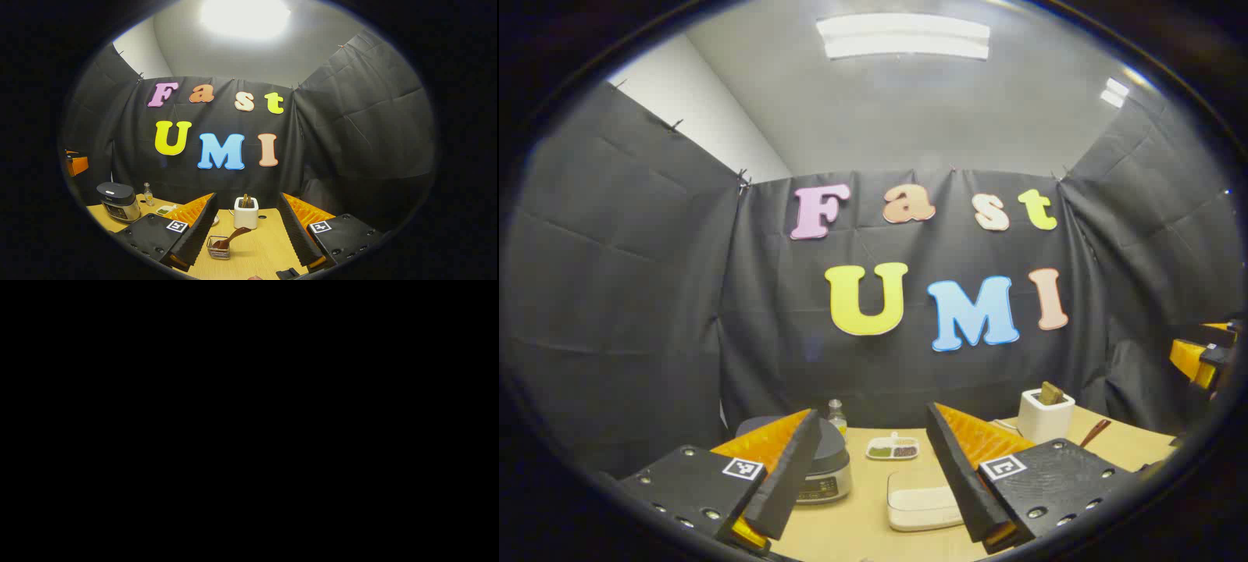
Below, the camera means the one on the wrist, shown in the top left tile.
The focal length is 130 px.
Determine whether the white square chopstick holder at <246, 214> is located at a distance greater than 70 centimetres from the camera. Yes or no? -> No
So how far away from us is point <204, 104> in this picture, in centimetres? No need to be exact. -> It's about 101 centimetres away.
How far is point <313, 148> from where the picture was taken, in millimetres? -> Estimated at 950 millimetres.
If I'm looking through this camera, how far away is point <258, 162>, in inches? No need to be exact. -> The camera is 38 inches from point <258, 162>.
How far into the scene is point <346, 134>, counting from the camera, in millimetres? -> About 614 millimetres.
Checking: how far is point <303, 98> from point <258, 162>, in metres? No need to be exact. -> That's roughly 0.87 metres.
